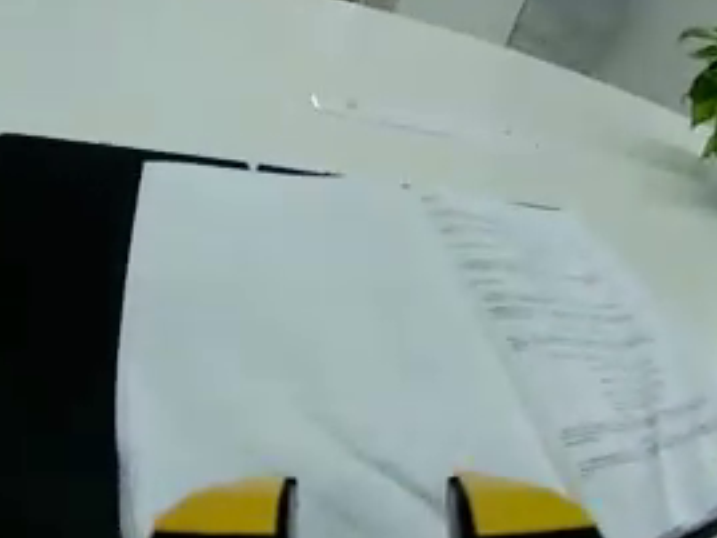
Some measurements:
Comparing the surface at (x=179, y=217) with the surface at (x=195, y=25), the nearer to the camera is the surface at (x=179, y=217).
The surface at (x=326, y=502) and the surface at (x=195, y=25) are 59.4cm apart.
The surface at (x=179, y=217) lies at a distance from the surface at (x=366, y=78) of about 38.4cm.
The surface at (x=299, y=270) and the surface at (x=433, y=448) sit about 12.3cm from each other.
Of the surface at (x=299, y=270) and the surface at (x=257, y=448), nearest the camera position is the surface at (x=257, y=448).
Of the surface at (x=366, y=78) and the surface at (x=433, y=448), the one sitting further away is the surface at (x=366, y=78).
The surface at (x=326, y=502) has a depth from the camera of 19.8cm.
